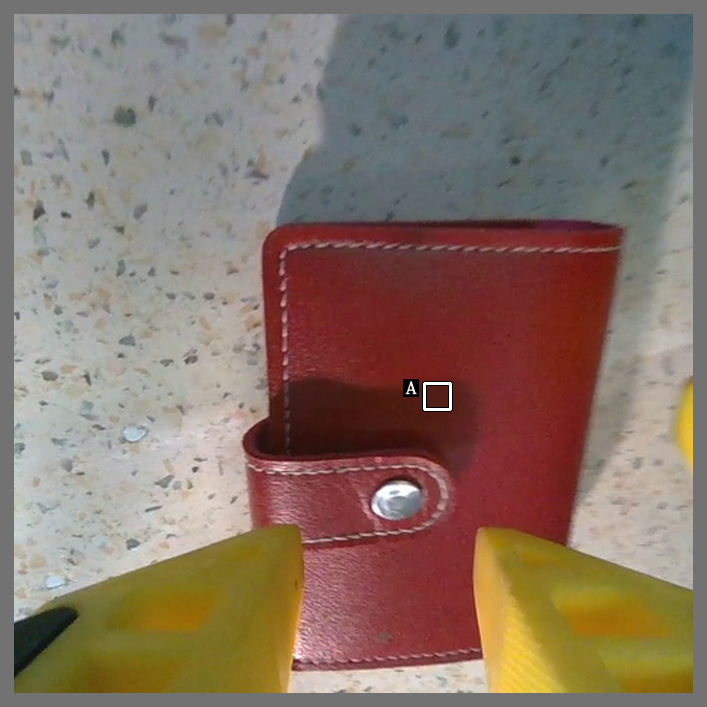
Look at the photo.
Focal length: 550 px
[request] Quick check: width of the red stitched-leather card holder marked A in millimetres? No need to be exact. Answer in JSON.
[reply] {"answer_mm": 74}
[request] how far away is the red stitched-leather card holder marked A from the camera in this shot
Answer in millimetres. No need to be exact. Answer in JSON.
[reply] {"answer_mm": 109}
